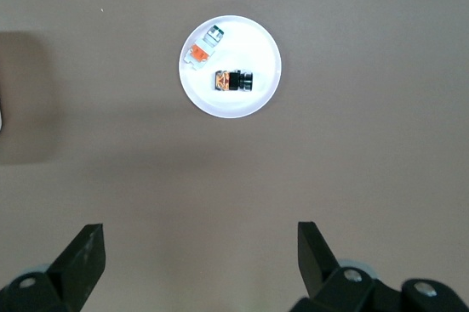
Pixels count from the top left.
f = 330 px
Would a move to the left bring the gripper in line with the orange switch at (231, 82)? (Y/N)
N

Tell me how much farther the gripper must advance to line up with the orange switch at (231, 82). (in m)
0.44 metres

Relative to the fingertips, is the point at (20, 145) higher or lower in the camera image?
higher

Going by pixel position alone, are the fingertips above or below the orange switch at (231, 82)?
below

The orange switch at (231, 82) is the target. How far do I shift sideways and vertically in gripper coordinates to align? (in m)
0.03 metres to the right / 0.06 metres up

